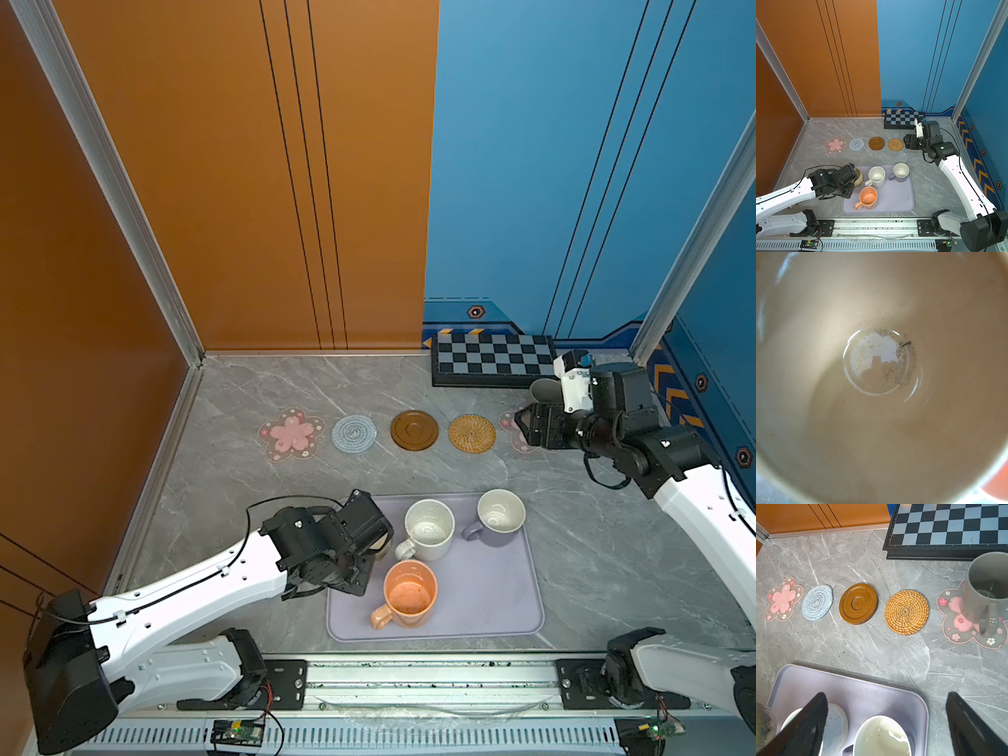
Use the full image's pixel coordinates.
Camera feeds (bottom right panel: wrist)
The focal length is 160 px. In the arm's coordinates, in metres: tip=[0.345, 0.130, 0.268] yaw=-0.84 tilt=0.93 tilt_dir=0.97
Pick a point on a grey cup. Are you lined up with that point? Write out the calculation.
Grey cup: at (994, 586)
Going straight down, the gripper lands at: (923, 689)
Gap right in the picture ≈ 0.156 m
Gap up in the picture ≈ 0.169 m
Picture right, in the arm's axes = (cos(yaw), sin(yaw)) = (cos(-0.84), sin(-0.84)) = (0.667, -0.745)
Picture up, in the arm's axes = (-sin(yaw), cos(yaw)) = (0.745, 0.667)
Move = gap right * picture right + gap up * picture up = 0.156 * (0.667, -0.745) + 0.169 * (0.745, 0.667) = (0.230, -0.003) m
Target = tip + move = (0.345, 0.130) + (0.230, -0.003) = (0.575, 0.127) m
Length of the move = sqrt(0.230^2 + (-0.003)^2) = 0.230 m
Lined up (within 0.02 m)? 0.230 >= 0.02, so no
